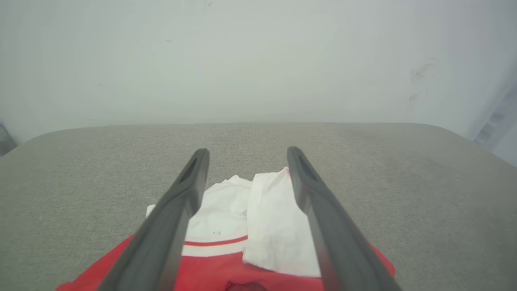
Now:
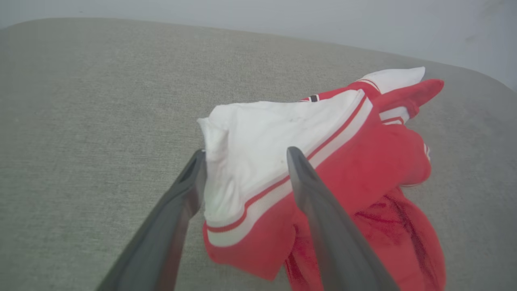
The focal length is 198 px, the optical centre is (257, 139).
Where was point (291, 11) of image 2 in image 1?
[260, 101]
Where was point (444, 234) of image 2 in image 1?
[392, 274]
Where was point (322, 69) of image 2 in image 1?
[282, 147]
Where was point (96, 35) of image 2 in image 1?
[105, 142]
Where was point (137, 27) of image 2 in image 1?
[137, 132]
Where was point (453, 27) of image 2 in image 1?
[393, 92]
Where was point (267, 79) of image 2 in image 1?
[238, 161]
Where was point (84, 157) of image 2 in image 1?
[92, 243]
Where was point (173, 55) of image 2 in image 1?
[164, 152]
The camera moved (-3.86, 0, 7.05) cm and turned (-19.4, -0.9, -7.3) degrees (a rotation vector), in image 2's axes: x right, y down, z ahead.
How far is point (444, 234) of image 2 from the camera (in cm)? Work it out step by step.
Same point in image 1: (392, 274)
Lens distortion: too large to triangulate
Depth by eye ≈ 17.4 cm
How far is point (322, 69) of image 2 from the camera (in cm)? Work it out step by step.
Same point in image 1: (282, 147)
Lens distortion: small
Without the rotation = (282, 147) rotated by (19.4, 0.9, 7.3) degrees = (289, 82)
Shift in x = 289 − 322 = -33 px
Pixels from centre = 289 − 257 = 32 px
Depth = (focal length × move right − pixels from centre × move ahead) ÷ shift = (198 × (-3.86) − 32 × 7.05) ÷ (-33) = (-764.28 − 225.6) ÷ (-33) = -989.88 ÷ (-33) = 30.0 cm
